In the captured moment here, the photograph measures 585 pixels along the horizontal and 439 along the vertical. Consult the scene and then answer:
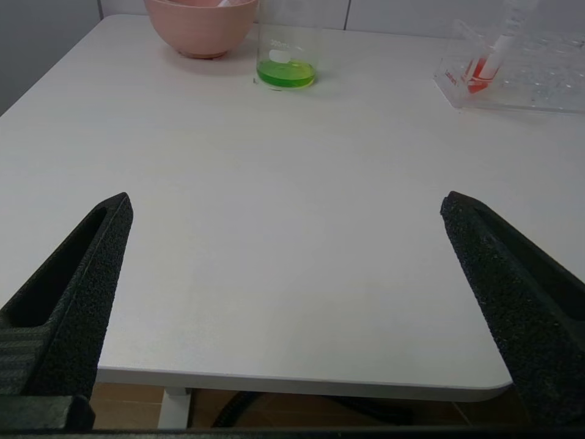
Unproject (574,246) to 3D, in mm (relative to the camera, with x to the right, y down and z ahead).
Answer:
(218, 21, 324)

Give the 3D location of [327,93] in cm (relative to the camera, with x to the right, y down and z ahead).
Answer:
(4.1, -14.9, 47.1)

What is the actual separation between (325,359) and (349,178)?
0.18 metres

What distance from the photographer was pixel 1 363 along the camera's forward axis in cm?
6.3

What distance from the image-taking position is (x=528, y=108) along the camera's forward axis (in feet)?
1.62

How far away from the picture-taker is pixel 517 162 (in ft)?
1.33

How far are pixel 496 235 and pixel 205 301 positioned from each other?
0.19 m

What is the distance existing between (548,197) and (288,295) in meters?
0.26

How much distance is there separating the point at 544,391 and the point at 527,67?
1.881 feet

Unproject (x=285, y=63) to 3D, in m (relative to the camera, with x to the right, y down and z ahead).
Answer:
(-0.009, -0.184, 0.466)

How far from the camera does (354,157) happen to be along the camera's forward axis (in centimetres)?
38.2

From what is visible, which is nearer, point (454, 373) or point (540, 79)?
point (454, 373)

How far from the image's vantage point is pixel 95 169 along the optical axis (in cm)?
32.8

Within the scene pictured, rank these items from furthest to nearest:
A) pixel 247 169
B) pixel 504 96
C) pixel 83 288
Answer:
pixel 504 96
pixel 247 169
pixel 83 288

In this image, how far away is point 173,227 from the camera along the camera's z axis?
11.42 inches

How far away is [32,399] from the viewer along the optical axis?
58mm

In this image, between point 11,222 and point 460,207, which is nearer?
point 460,207

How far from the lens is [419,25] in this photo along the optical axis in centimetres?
66.0

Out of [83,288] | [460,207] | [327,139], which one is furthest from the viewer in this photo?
[327,139]

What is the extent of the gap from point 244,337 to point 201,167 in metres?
0.17

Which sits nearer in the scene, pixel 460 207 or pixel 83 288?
pixel 83 288

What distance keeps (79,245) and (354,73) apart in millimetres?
486

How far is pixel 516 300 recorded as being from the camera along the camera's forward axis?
0.09m
